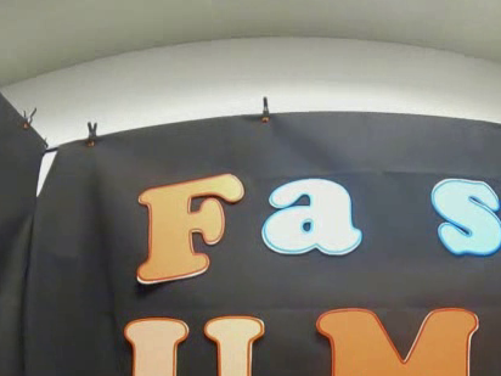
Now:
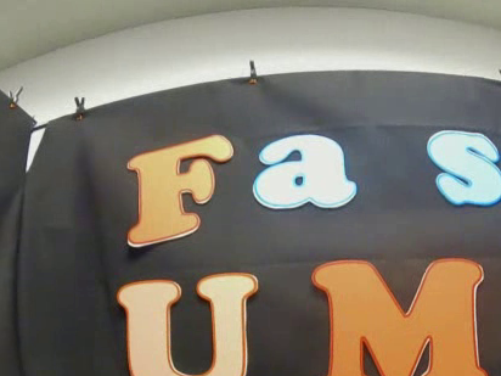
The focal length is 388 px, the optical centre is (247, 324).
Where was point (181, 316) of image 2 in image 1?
[188, 355]
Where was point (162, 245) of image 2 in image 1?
[171, 283]
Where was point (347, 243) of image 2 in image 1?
[350, 291]
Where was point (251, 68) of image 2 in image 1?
[263, 105]
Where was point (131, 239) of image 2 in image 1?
[141, 275]
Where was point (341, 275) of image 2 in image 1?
[344, 322]
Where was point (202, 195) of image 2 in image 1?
[212, 235]
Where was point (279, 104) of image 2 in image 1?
[289, 144]
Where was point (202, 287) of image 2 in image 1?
[209, 328]
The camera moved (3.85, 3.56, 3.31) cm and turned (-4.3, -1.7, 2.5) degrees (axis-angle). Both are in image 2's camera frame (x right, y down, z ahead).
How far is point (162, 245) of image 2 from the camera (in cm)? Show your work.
In image 1: (171, 283)
Lens distortion: too large to triangulate
Depth ≈ 90.5 cm
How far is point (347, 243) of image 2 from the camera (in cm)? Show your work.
In image 1: (350, 291)
Lens distortion: too large to triangulate
Depth ≈ 80.5 cm
